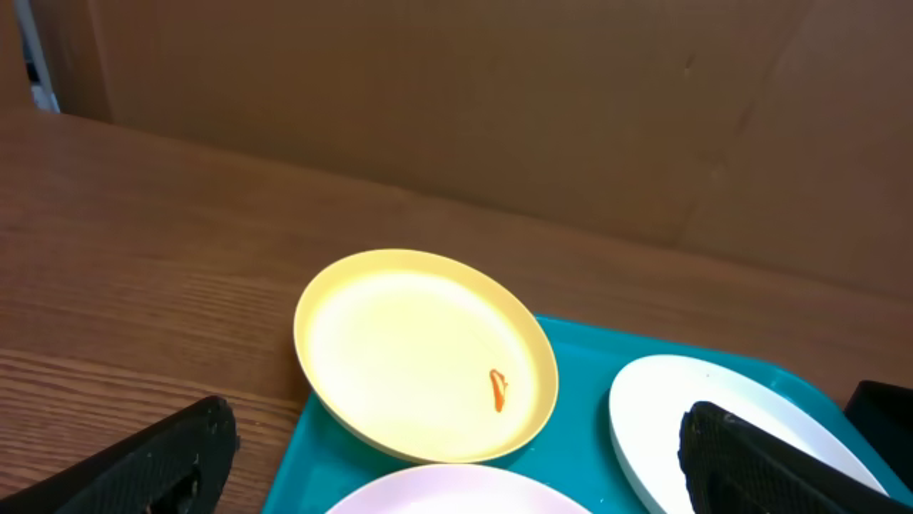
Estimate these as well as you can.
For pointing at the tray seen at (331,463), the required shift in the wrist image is down.
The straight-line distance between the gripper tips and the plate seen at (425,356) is 24.3cm.
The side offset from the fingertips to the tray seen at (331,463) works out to 7.0cm to the left.
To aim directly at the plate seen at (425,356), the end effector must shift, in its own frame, down.
